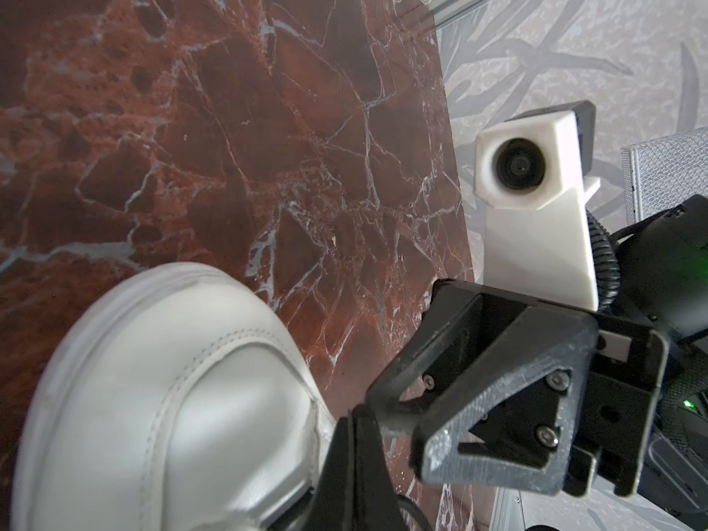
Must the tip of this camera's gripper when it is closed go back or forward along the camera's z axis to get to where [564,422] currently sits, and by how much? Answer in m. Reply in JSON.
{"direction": "forward", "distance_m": 0.019}

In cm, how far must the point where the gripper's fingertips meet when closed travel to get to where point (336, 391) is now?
10.5

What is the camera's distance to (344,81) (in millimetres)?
231

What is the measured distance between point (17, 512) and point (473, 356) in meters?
0.16

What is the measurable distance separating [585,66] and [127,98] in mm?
552

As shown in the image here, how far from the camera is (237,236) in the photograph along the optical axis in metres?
0.15

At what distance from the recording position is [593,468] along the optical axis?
0.12 m

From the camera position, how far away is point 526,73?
1.496ft

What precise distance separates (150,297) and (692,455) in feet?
0.87

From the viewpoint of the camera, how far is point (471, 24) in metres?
0.48

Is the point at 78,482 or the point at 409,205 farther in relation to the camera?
the point at 409,205

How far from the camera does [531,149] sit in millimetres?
118

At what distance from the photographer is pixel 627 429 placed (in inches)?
4.61

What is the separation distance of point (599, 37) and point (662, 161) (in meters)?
0.18

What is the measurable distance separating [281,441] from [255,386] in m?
0.02

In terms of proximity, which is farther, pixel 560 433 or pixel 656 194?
pixel 656 194

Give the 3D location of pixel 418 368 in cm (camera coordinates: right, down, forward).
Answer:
(2.4, 3.7, 11.4)

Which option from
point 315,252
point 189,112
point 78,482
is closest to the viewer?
point 78,482

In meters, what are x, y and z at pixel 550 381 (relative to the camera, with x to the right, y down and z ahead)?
(0.074, 0.041, 0.113)

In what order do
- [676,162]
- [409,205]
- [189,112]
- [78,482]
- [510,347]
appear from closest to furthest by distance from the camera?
[78,482] → [510,347] → [189,112] → [409,205] → [676,162]

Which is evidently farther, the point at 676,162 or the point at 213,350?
the point at 676,162

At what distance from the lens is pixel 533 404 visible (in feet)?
0.38

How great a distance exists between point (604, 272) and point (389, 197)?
0.17 m

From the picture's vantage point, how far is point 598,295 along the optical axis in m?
0.14

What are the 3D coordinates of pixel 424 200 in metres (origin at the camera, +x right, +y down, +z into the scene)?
(0.081, -0.070, 0.346)

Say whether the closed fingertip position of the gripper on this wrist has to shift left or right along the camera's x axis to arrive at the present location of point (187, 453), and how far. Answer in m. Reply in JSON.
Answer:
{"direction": "left", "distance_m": 0.043}

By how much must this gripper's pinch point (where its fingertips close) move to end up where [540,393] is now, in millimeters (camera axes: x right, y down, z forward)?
(72, -4, 20)
